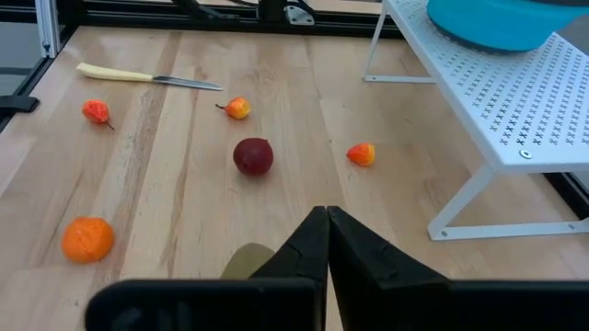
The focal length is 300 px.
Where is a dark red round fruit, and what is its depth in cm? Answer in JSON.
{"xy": [252, 152], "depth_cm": 34.1}
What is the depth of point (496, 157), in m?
0.23
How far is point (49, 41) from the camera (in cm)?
48.0
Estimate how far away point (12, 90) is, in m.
0.42
